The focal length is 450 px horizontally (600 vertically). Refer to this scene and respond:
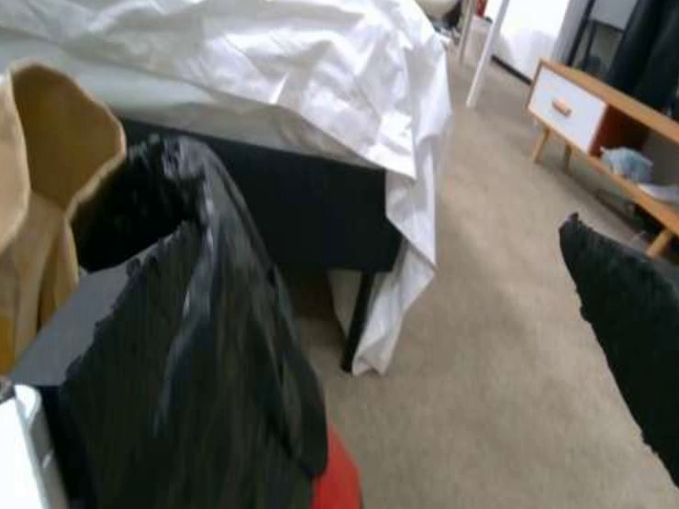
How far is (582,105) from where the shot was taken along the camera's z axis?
6.483 ft

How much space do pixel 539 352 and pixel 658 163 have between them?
3.888ft

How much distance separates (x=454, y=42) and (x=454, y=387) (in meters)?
3.690

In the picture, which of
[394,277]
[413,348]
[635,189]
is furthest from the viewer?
[635,189]

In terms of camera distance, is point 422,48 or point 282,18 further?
point 422,48

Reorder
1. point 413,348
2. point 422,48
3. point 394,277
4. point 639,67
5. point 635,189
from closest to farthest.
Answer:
point 422,48 → point 394,277 → point 413,348 → point 635,189 → point 639,67

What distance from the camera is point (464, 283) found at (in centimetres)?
124.6

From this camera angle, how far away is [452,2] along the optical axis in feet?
8.786

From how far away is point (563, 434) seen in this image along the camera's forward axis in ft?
3.006

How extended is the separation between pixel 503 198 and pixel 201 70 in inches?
57.63

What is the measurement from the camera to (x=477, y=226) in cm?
153.7

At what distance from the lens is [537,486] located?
80.4 cm

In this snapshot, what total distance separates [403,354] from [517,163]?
1499 millimetres

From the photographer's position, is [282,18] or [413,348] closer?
[282,18]

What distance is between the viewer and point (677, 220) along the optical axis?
1.584 m

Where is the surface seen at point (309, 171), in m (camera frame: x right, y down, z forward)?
(-0.046, -0.098, 0.694)

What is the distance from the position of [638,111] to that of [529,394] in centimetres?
133.7

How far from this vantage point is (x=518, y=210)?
1.746 meters

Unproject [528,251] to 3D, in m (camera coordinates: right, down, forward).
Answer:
(0.645, -0.008, 1.500)

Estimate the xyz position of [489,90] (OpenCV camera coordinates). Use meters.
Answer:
(1.133, -0.929, 3.310)

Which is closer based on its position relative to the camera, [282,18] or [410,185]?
[282,18]

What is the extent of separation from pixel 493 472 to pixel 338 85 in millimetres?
577

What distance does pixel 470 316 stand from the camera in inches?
44.66
